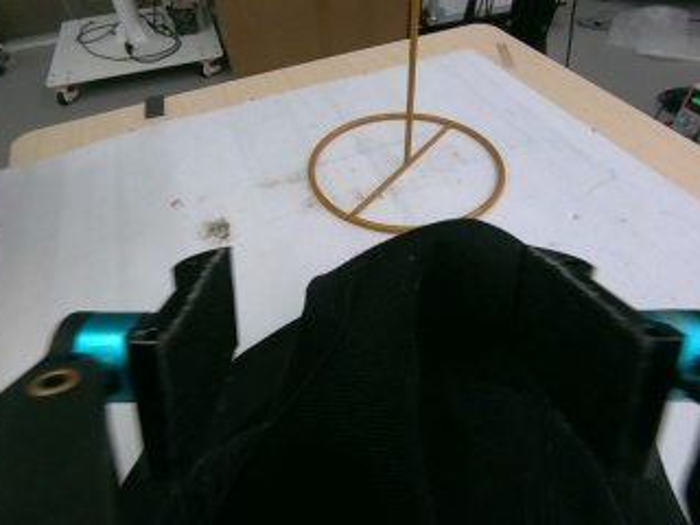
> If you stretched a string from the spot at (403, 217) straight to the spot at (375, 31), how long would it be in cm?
approx. 177 centimeters
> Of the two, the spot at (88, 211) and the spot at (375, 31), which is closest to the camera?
the spot at (88, 211)
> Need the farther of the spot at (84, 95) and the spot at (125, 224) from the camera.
the spot at (84, 95)
